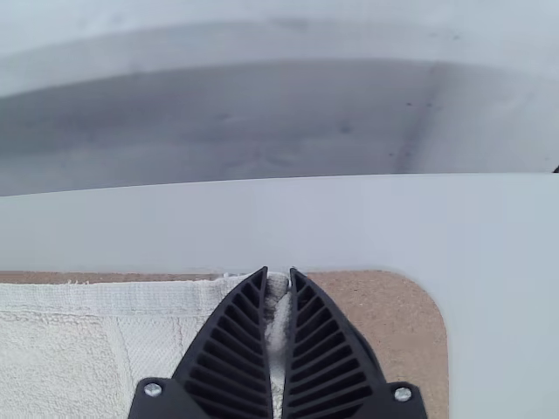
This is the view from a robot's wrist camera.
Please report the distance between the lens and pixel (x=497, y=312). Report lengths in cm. Approx. 24.7 centimeters.
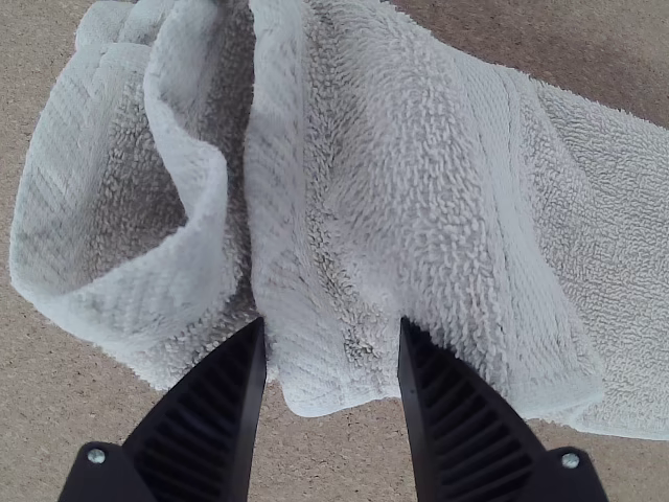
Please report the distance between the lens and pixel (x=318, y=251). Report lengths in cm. Approx. 13.7 centimeters.
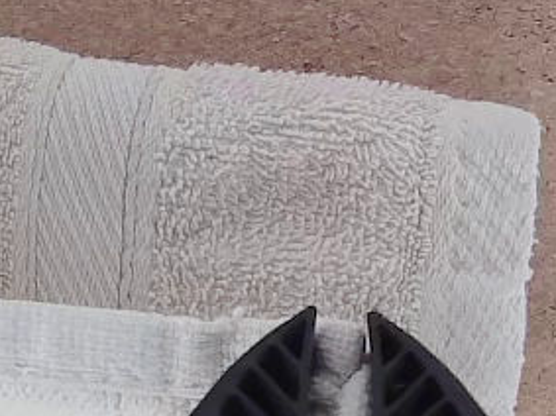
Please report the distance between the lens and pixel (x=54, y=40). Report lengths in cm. Approx. 21.4 centimeters.
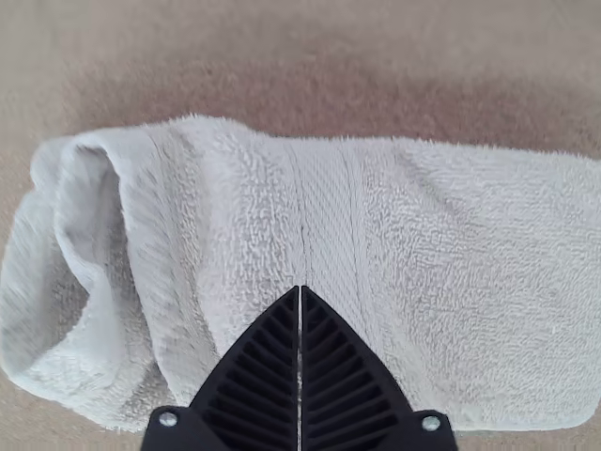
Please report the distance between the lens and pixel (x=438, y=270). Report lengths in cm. Approx. 17.3 centimeters.
